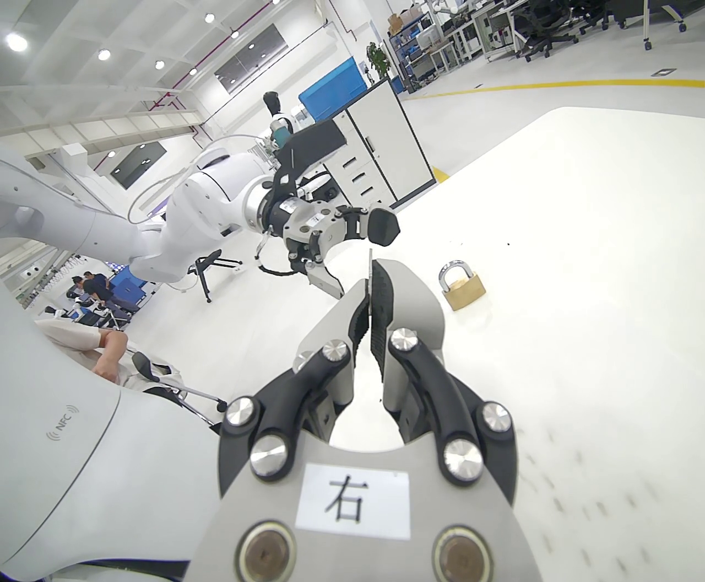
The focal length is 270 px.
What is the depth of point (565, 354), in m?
0.210
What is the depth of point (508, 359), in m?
0.234
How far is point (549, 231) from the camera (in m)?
0.309
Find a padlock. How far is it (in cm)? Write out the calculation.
Pixel: (461, 291)
Opposite edges: (443, 292), (475, 273)
Apparent size = sqrt((475 - 443)^2 + (292 - 273)^2) = 37 px
Physical size: about 4.1 cm
Depth = focal length * physical size / apparent size = 270 * 4.1 / 37 = 29.9 cm
